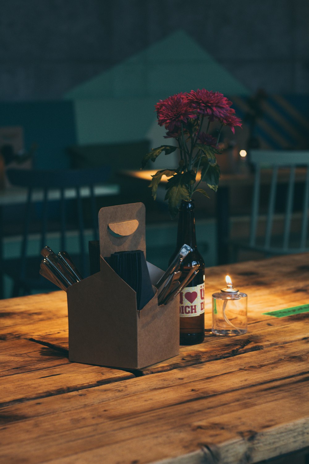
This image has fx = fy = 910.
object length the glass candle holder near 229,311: 0.1 m
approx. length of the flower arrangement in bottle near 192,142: 0.2 m
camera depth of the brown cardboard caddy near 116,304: 1.5 m
